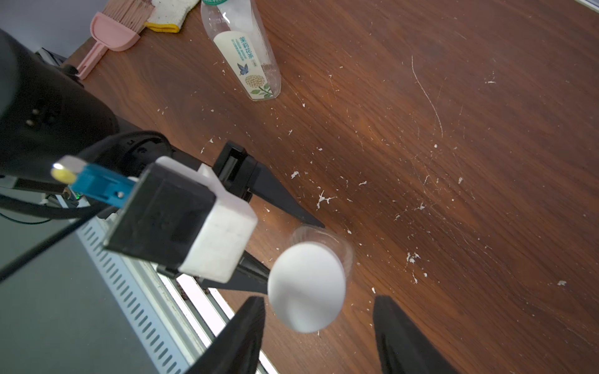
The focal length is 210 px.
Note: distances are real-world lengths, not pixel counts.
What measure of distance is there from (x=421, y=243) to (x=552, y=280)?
17.0 centimetres

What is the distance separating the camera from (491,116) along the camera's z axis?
33.1 centimetres

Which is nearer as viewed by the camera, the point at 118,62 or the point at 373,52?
the point at 373,52

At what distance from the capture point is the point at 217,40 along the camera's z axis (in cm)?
25.1

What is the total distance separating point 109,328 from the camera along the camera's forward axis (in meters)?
0.310

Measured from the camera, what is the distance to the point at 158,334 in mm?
302

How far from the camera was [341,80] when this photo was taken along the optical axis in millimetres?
366

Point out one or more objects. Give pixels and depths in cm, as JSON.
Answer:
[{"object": "pink brush", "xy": [113, 29], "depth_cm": 42.0}]

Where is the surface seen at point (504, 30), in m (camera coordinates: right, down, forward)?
(0.336, -0.256, 0.362)

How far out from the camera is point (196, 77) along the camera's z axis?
39.3 cm

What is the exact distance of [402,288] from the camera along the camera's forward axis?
29.0cm

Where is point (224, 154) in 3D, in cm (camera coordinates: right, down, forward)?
(-6.9, -2.6, 16.9)

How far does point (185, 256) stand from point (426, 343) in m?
0.091

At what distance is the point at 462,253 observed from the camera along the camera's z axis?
29.3 cm

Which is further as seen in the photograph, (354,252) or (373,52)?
(373,52)

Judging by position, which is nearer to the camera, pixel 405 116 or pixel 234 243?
pixel 234 243

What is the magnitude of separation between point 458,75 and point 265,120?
332mm

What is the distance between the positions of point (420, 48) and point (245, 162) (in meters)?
0.380
